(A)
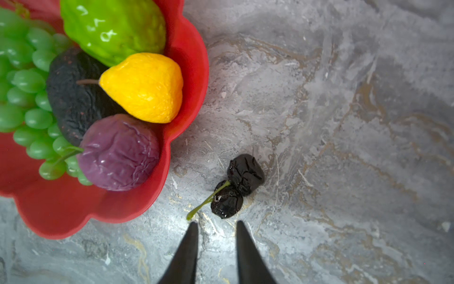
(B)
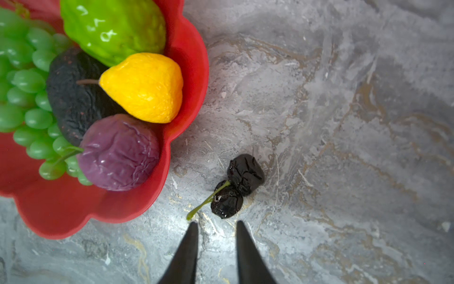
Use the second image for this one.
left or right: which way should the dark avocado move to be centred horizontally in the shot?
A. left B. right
B.
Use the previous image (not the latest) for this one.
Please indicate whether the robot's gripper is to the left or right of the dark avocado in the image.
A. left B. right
B.
